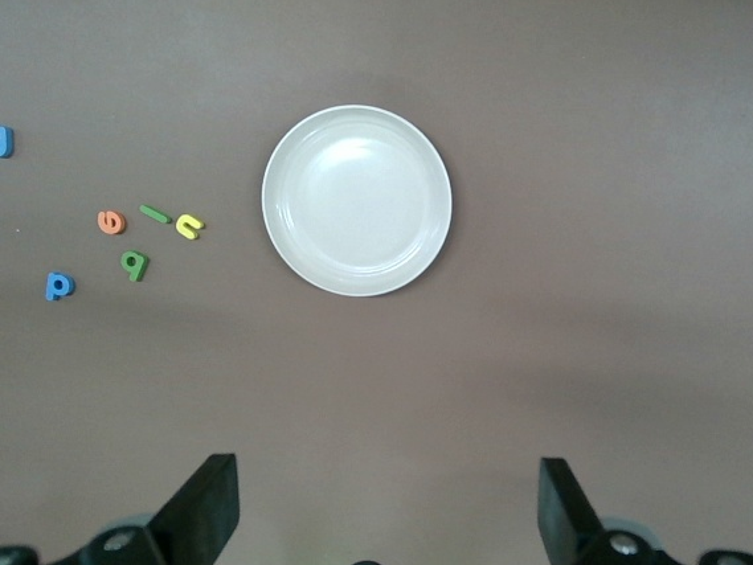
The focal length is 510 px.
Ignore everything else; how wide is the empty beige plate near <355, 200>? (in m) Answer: 0.203 metres
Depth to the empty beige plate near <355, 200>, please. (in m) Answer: 0.555 metres
